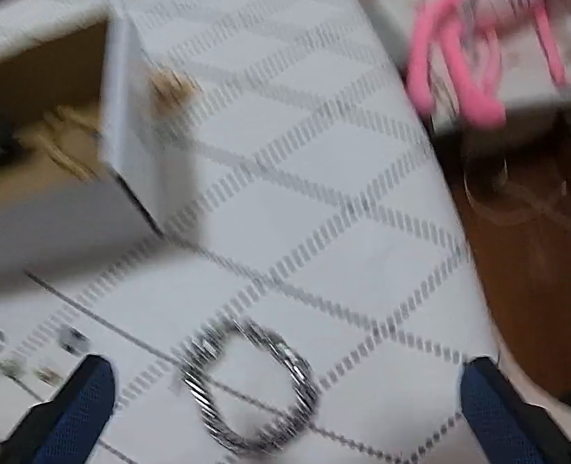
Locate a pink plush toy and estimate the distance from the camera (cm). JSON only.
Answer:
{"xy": [493, 9], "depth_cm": 57.6}

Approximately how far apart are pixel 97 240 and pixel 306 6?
228 mm

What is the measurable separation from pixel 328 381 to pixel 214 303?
67mm

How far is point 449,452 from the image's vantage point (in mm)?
174

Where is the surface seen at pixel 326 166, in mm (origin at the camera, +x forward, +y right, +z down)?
(239, 23, -37)

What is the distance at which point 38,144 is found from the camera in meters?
0.256

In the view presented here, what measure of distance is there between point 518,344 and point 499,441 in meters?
0.631

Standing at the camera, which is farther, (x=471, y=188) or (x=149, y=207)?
(x=471, y=188)

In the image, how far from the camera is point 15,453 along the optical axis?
6.2cm

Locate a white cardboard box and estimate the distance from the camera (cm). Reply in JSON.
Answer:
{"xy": [11, 233], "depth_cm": 17.9}

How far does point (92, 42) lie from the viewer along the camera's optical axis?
22.3cm

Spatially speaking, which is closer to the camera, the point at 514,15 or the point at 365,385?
the point at 365,385

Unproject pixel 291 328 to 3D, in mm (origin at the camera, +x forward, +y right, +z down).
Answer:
(204, 3, 46)

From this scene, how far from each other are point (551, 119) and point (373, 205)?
2.043 ft

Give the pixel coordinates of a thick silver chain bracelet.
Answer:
(252, 393)

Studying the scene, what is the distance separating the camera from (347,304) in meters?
0.207

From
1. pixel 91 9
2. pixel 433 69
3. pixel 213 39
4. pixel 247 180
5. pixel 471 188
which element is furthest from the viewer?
pixel 471 188

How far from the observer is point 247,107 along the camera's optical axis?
25.9cm

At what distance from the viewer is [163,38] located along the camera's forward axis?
11.52 inches

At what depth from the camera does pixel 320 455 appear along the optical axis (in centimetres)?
17.9
